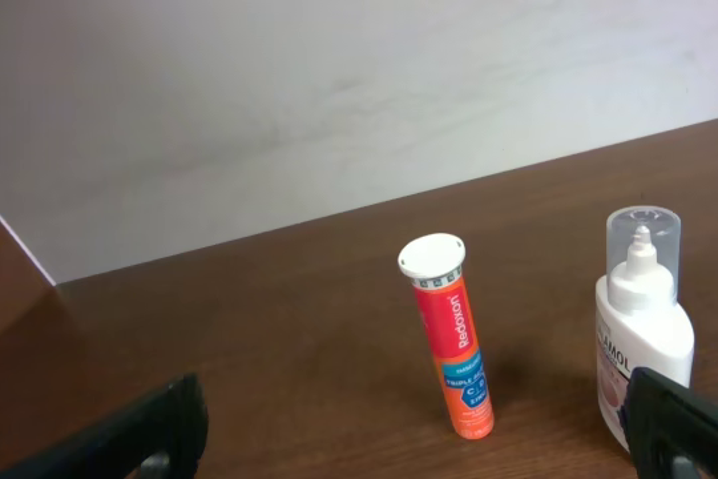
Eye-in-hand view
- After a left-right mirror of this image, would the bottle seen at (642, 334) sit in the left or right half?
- Left.
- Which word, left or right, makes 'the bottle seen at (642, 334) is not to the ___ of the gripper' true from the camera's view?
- Left.
